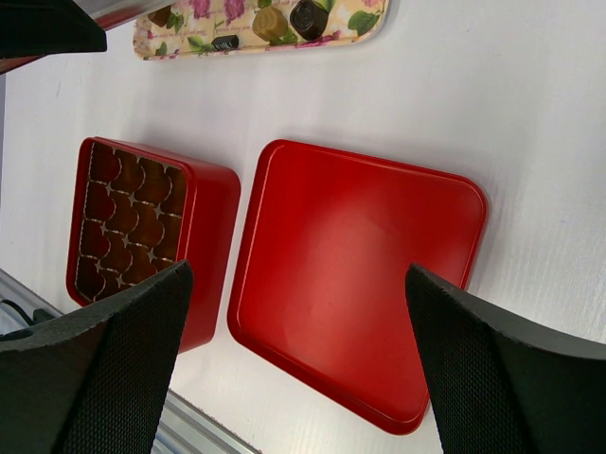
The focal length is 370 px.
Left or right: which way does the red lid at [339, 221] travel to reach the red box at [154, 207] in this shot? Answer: left
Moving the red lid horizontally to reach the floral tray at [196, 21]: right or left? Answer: left
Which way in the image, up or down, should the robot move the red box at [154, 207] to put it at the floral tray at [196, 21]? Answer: up
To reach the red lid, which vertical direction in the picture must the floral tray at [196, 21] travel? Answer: down
